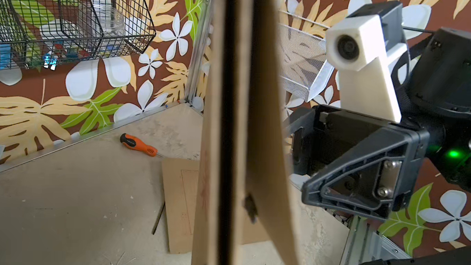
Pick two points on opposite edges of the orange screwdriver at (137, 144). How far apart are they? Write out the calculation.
Real span ~ 10.9 cm
Edge pixels: (120, 138), (157, 151)
Apparent span = sqrt((157 - 120)**2 + (151 - 138)**2) = 39 px
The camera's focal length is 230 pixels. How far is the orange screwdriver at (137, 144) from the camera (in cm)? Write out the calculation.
Distance = focal length * real span / apparent span = 230 * 10.9 / 39 = 64.3 cm
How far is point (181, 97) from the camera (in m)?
0.981
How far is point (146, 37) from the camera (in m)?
0.478
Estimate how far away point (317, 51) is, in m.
0.637
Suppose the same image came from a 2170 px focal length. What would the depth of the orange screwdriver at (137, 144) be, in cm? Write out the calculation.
Distance = focal length * real span / apparent span = 2170 * 10.9 / 39 = 606.5 cm
